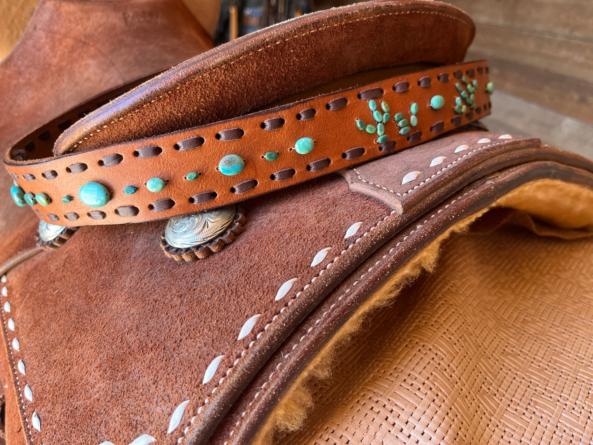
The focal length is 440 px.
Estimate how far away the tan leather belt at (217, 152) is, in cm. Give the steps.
Edges: (3, 158), (490, 109)
Actual span ~ 24.9 cm
Span in the image = sqrt((490 - 3)**2 + (158 - 109)**2) = 489 px
Depth = focal length * actual span / span in the image = 440 * 24.9 / 489 = 22.4 cm
